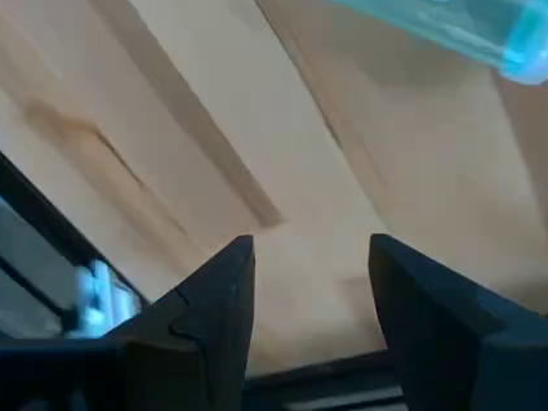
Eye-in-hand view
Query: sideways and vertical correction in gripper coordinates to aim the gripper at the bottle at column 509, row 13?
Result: The gripper should go 4.9 cm right and 5.8 cm up.
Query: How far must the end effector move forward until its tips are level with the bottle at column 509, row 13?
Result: Roughly 2.0 cm.
